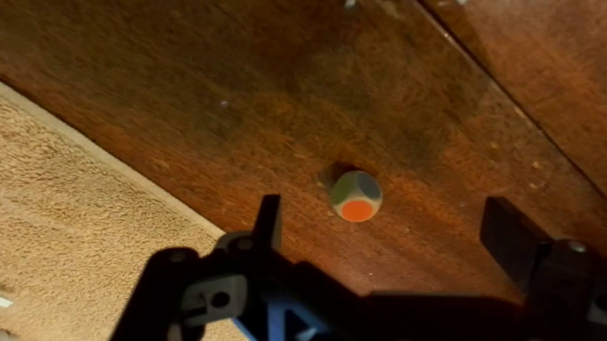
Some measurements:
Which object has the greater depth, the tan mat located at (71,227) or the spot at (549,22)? I think the tan mat located at (71,227).
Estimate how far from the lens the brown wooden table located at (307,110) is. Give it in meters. The camera is 0.173 m from the brown wooden table located at (307,110).
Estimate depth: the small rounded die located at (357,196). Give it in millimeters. The depth is 181 mm.
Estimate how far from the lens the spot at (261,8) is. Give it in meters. Maybe 0.142 m.
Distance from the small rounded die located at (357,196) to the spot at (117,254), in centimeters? I get 17.7 cm.
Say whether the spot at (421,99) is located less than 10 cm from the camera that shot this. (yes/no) No.
